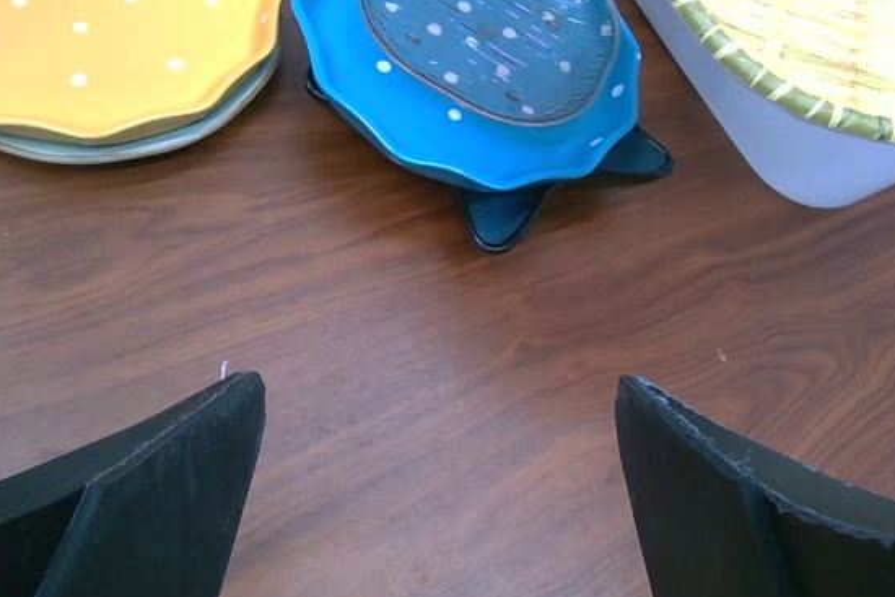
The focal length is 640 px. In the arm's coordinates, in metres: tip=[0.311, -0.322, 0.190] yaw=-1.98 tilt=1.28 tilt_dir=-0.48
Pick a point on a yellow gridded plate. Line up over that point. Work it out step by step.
Yellow gridded plate: at (108, 15)
Going straight down, the gripper lands at: (357, 487)
Offset right in the picture ~ -0.151 m
Offset up in the picture ~ 0.225 m
Picture right, in the arm's axes = (cos(yaw), sin(yaw)) = (cos(-1.98), sin(-1.98)) = (-0.398, -0.917)
Picture up, in the arm's axes = (-sin(yaw), cos(yaw)) = (0.917, -0.398)
Move = offset right * picture right + offset up * picture up = -0.151 * (-0.398, -0.917) + 0.225 * (0.917, -0.398) = (0.266, 0.049) m
Goal = tip + move = (0.311, -0.322) + (0.266, 0.049) = (0.577, -0.273) m
Distance to move = sqrt(0.266**2 + 0.049**2) = 0.270 m
Lined up to begin with (within 0.02 m)? 0.270 >= 0.02, so no
